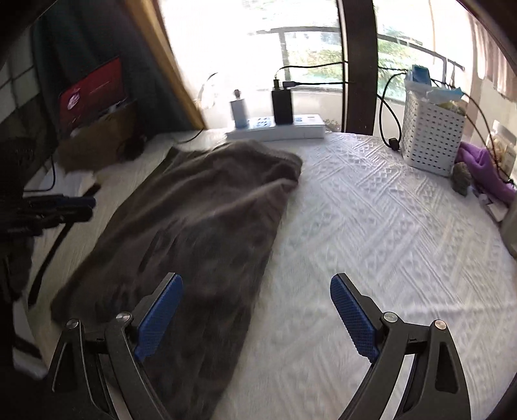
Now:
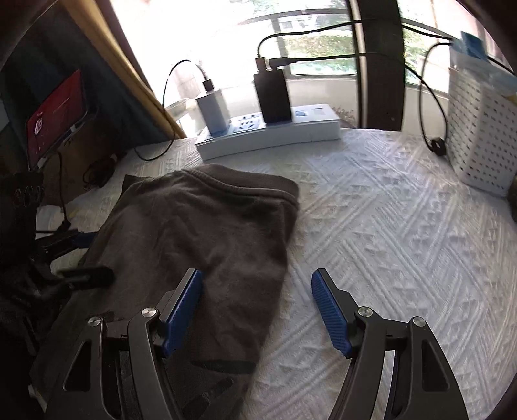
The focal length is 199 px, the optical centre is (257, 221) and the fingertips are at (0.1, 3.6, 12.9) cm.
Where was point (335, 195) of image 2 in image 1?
[317, 166]
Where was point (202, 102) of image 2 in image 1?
[233, 104]
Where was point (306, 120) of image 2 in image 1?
[302, 124]
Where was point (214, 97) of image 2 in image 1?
[241, 102]
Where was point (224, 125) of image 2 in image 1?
[246, 122]
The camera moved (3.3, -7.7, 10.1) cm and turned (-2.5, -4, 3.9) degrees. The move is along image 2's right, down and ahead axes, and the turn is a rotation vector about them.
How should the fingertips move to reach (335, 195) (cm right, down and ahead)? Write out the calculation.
Match in image 1: (317, 166)
Lens distortion: too large to triangulate
Depth by eye ~ 16.5 cm
Right of the camera ~ 6.8 cm
Down from the camera ~ -2.3 cm
Offset = (right, down, depth) - fingertips = (6.8, -2.3, 16.5) - (0.1, 3.6, 12.9) = (6.7, -5.9, 3.6) cm
Is that point where the fingertips would close? no
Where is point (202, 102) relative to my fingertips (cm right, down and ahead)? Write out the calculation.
Match in image 1: (233, 104)
Lens distortion: too large to triangulate
Depth by eye ~ 21.0 cm
Right of the camera ~ -6.9 cm
Down from the camera ~ -14.9 cm
Offset = (right, down, depth) - fingertips = (-6.9, -14.9, 21.0) - (0.1, 3.6, 12.9) = (-7.0, -18.5, 8.1) cm
Is that point where the fingertips would close? no
